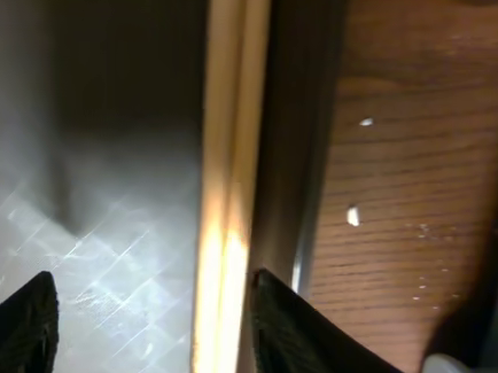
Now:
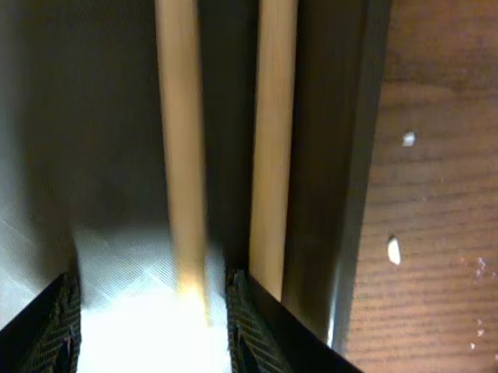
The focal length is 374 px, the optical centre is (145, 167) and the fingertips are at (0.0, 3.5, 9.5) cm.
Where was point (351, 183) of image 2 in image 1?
[314, 162]
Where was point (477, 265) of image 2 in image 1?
[421, 230]
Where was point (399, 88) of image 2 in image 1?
[356, 82]
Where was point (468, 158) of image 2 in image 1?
[414, 141]
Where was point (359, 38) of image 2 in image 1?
[323, 40]
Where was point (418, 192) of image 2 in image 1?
[372, 168]
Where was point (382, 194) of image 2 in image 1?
[343, 170]
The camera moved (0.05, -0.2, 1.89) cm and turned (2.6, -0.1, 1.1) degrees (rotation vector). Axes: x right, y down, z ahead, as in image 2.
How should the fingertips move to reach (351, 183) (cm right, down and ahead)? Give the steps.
In image 1: (314, 162)
Lens distortion: small
Without the rotation = (314, 162) rotated by (-2.6, 0.1, -1.1) degrees = (315, 176)
Disparity in x = 315 - 351 = -36 px
Pixels from centre = 315 - 145 = 170 px
Depth = (focal length × move right - pixels from centre × move ahead) / disparity = (374 × 0.05 - 170 × 1.89) / (-36) = (18.7 - 321.3) / (-36) = -302.6 / (-36) = 8.4 cm
Right of the camera = (x - centre x) × depth / focal length = (351 - 145) × 8.4 / 374 = 4.6 cm
Down from the camera = (y - centre y) × depth / focal length = (183 - 167) × 8.4 / 374 = 0.4 cm
From the fingertips = (right, down, depth) - fingertips = (4.6, 0.4, 8.4) - (0.0, 3.5, 9.5) = (4.6, -3.1, -1.1) cm
Between the fingers? no
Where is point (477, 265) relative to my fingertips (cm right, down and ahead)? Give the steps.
In image 1: (421, 230)
Lens distortion: small
Without the rotation = (421, 230) rotated by (-2.6, 0.1, -1.1) degrees = (426, 242)
Disparity in x = 426 - 477 = -51 px
Pixels from centre = 426 - 145 = 281 px
Depth = (focal length × move right - pixels from centre × move ahead) / disparity = (374 × 0.05 - 281 × 1.89) / (-51) = (18.7 - 531.09) / (-51) = -512.39 / (-51) = 10.0 cm
Right of the camera = (x - centre x) × depth / focal length = (477 - 145) × 10.0 / 374 = 8.9 cm
Down from the camera = (y - centre y) × depth / focal length = (265 - 167) × 10.0 / 374 = 2.6 cm
From the fingertips = (right, down, depth) - fingertips = (8.9, 2.6, 10.0) - (0.0, 3.5, 9.5) = (8.9, -0.9, 0.5) cm
Between the fingers? no
